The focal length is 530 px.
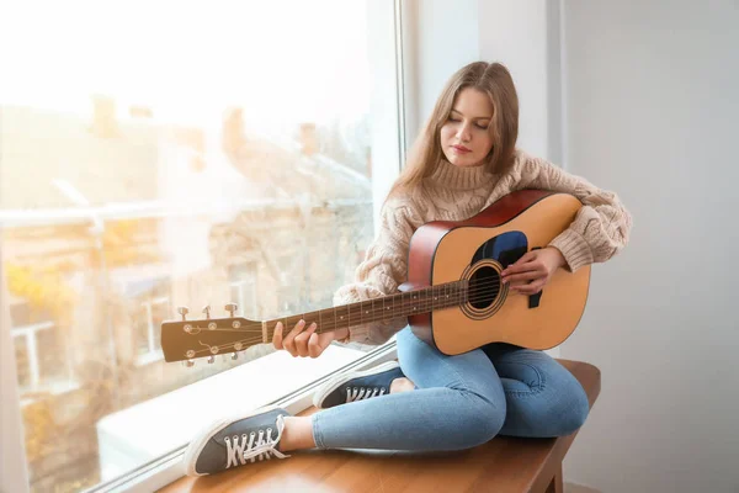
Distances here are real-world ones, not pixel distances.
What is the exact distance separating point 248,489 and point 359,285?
0.43 metres

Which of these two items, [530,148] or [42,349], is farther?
[530,148]

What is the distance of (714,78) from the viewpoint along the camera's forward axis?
1438 mm

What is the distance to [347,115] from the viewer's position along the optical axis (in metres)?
1.58

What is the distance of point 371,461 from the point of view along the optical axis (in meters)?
1.05

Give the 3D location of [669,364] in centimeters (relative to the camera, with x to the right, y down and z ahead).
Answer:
(90, 35, 159)

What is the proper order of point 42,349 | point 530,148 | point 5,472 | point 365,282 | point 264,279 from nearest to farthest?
1. point 5,472
2. point 42,349
3. point 365,282
4. point 264,279
5. point 530,148

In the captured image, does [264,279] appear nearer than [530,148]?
Yes

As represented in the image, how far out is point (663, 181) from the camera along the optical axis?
5.06 ft

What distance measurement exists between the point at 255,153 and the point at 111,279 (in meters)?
0.46

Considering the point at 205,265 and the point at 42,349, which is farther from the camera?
the point at 205,265

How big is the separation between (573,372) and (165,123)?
1.18 meters

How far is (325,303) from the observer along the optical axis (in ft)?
5.08

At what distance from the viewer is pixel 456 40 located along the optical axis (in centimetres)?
164

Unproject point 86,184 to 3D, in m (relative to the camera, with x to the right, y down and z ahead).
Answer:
(-0.51, -0.11, 0.96)

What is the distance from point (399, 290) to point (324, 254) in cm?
48

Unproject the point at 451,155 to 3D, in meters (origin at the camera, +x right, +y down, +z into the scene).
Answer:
(0.19, -0.21, 1.20)

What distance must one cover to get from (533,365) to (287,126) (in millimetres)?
838

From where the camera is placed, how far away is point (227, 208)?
1.23m

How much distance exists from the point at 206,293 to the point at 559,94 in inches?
47.0

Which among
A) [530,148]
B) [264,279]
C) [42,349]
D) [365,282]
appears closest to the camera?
[42,349]

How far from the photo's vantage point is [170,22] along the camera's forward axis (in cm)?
109

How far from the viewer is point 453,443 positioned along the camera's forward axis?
101 cm
